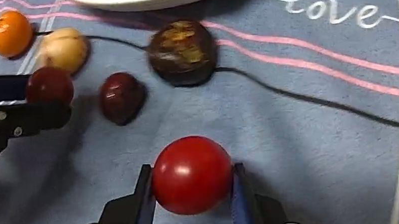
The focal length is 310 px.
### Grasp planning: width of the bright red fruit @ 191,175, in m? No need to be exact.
My estimate is 0.03 meters.

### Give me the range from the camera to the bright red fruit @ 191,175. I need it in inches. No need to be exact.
About 4 inches from the camera.

